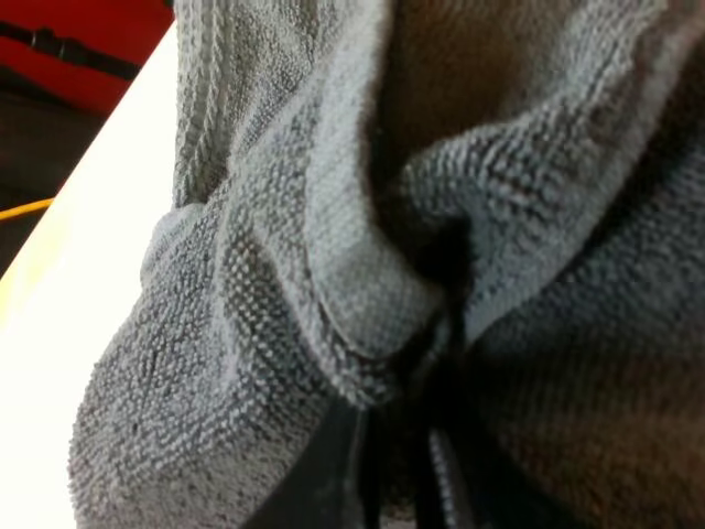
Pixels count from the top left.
I'd like the distance from the camera to the cloth seen at (375, 320). Reply in plain English.
=> In this image, the depth of the cloth seen at (375, 320) is roughly 0.103 metres.
Quick one: point (156, 65) nearer the lens than point (663, 65)?
=> No.
What's the depth to point (605, 352)? Reply in plain English.
=> The distance from the camera to point (605, 352) is 0.110 metres.
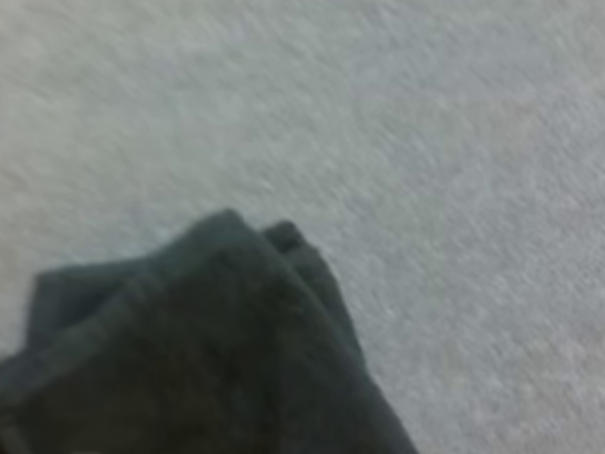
I'd like the distance from the camera to the folded towel seen at (221, 428). Reply in plain English.
=> In this image, the depth of the folded towel seen at (221, 428) is roughly 0.345 metres.
Quick one: point (133, 122) nearer the lens than point (276, 421)?
=> No.
What's the depth to point (302, 151)? Reply in plain English.
=> The distance from the camera to point (302, 151) is 0.433 metres.
